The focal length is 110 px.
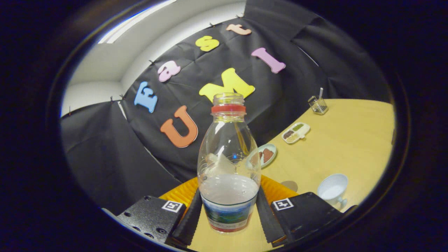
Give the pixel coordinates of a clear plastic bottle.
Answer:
[228, 164]

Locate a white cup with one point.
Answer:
[333, 189]

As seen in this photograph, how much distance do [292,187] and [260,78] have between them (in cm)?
80.0

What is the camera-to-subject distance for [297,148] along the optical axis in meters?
0.458

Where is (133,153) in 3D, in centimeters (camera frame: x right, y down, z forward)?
(-81.9, 25.8, 69.2)

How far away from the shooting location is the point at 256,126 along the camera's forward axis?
2.576 feet

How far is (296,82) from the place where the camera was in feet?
2.336

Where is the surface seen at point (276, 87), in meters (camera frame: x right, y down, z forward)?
(0.371, -0.348, 0.731)

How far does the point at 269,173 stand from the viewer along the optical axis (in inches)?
17.86

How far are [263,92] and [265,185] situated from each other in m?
0.776

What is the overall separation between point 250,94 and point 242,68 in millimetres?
252

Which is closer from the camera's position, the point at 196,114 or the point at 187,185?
the point at 187,185

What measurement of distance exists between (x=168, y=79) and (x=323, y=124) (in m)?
1.183

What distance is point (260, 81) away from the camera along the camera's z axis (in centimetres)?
74.1

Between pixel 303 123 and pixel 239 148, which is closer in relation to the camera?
pixel 239 148

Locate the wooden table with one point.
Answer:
(343, 143)

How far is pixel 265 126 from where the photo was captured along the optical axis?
0.781 metres

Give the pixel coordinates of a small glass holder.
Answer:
(318,104)

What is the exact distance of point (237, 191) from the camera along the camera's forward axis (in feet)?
0.252

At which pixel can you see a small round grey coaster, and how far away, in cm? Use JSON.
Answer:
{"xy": [289, 185], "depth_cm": 29.6}

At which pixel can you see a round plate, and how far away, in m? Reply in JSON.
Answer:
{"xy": [266, 154], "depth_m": 0.609}

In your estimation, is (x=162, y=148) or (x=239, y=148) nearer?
(x=239, y=148)

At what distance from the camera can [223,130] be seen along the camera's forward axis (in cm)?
9.0
